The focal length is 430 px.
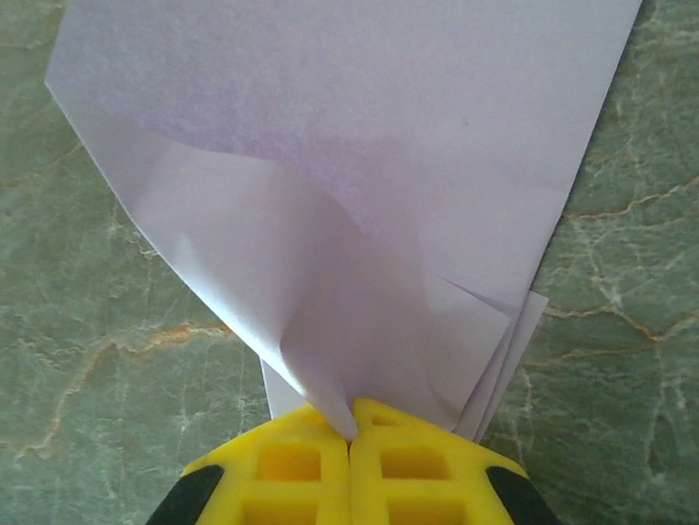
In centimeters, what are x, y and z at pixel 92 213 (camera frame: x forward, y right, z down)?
(16.5, -10.2, -1.8)

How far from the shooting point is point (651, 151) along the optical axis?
83 millimetres

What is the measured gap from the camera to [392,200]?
0.102m

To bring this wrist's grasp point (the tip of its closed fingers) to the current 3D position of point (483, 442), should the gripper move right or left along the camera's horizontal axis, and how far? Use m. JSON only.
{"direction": "right", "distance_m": 0.025}

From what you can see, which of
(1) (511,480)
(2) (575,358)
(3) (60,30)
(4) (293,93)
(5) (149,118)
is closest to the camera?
(1) (511,480)

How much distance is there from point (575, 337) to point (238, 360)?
83 millimetres

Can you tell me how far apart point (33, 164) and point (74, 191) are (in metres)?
0.044

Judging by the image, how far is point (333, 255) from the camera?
9.5 centimetres

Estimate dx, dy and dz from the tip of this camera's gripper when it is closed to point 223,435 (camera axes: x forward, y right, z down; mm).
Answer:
(20, -35, 12)

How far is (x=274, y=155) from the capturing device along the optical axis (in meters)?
0.126

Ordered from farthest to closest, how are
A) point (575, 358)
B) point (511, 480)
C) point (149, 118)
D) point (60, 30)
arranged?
1. point (60, 30)
2. point (149, 118)
3. point (575, 358)
4. point (511, 480)

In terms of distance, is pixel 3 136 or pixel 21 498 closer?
pixel 21 498

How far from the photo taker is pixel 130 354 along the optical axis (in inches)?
5.40

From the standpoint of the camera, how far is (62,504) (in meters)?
0.136

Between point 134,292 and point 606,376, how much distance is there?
0.137m

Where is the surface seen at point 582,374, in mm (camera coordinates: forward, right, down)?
(79, 43, 22)

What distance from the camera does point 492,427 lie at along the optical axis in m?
0.084

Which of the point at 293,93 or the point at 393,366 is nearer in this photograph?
the point at 393,366

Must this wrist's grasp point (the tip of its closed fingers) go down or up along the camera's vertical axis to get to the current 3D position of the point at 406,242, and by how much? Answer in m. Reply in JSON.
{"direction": "up", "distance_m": 0.039}

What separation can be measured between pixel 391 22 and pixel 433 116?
3.4cm

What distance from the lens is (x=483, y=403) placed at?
0.085 metres

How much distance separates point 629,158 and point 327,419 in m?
0.078

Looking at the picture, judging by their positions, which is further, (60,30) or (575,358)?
(60,30)

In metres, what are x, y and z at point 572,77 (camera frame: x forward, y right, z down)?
(0.091, 0.047, -0.039)

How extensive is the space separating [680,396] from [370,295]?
0.193ft

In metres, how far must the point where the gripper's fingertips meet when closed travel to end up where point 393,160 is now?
0.061

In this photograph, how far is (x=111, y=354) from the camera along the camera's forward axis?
0.464ft
